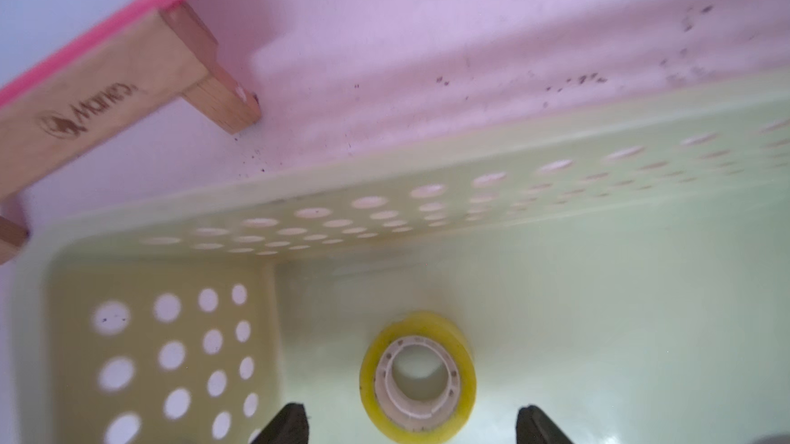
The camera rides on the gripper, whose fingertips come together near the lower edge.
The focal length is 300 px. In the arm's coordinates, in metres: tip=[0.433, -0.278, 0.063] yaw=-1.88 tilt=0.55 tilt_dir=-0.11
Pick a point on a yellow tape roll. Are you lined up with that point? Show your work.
Yellow tape roll: at (420, 424)
Going straight down, the gripper lands at: (425, 375)
Error right in the image ≈ -0.001 m
Error up in the image ≈ -0.014 m
Image right, in the arm's axes = (cos(yaw), sin(yaw)) = (cos(-1.88), sin(-1.88)) = (-0.304, -0.953)
Image up, in the arm's axes = (-sin(yaw), cos(yaw)) = (0.953, -0.304)
Move = error right × image right + error up × image up = -0.001 × (-0.304, -0.953) + (-0.014) × (0.953, -0.304) = (-0.013, 0.005) m
Target = tip + move = (0.433, -0.278) + (-0.013, 0.005) = (0.420, -0.273) m
Length of the move = √((-0.013)² + 0.005²) = 0.014 m
Lined up (within 0.02 m)? 0.014 < 0.02, so yes
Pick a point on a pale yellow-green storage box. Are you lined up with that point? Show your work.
Pale yellow-green storage box: at (624, 242)
Going straight down, the gripper lands at: (425, 375)
Error right in the image ≈ 0.087 m
Error up in the image ≈ 0.056 m
Image right, in the arm's axes = (cos(yaw), sin(yaw)) = (cos(-1.88), sin(-1.88)) = (-0.304, -0.953)
Image up, in the arm's axes = (-sin(yaw), cos(yaw)) = (0.953, -0.304)
Move = error right × image right + error up × image up = 0.087 × (-0.304, -0.953) + 0.056 × (0.953, -0.304) = (0.027, -0.100) m
Target = tip + move = (0.433, -0.278) + (0.027, -0.100) = (0.460, -0.378) m
Length of the move = √(0.027² + (-0.100)²) = 0.104 m
Lined up (within 0.02 m)? 0.104 ≥ 0.02, so no
